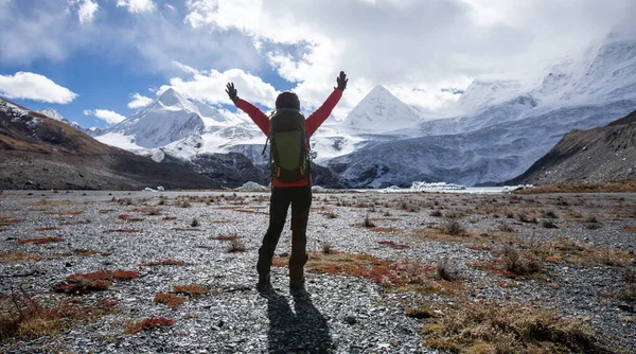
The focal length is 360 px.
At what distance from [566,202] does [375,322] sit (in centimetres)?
3712

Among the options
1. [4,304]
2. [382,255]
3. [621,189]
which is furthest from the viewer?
[621,189]

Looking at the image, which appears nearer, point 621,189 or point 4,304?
point 4,304

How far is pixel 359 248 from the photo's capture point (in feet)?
40.1

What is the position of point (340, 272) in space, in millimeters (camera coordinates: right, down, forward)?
(556, 2342, 8820)

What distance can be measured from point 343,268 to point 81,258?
7.26 meters

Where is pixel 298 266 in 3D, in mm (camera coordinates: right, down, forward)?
(-405, 1851, 7465)

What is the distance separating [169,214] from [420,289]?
805 inches

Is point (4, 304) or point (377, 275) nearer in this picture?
point (4, 304)

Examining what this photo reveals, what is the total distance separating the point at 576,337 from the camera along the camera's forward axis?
4.89 m

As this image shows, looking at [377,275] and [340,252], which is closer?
[377,275]

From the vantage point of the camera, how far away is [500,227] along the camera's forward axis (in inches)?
690

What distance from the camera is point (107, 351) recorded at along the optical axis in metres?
4.66

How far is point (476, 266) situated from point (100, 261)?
392 inches

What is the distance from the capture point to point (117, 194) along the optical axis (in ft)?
200

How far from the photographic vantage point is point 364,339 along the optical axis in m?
5.20

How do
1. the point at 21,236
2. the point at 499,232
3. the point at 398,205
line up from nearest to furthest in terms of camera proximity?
the point at 21,236 → the point at 499,232 → the point at 398,205

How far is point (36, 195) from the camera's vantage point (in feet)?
152

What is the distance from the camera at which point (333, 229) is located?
17.6m

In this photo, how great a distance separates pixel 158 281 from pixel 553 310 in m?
7.65

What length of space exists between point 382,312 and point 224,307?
2.75 m

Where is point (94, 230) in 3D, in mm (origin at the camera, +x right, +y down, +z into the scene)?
(-9506, 2281, 15391)

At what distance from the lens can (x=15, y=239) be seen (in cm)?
1280
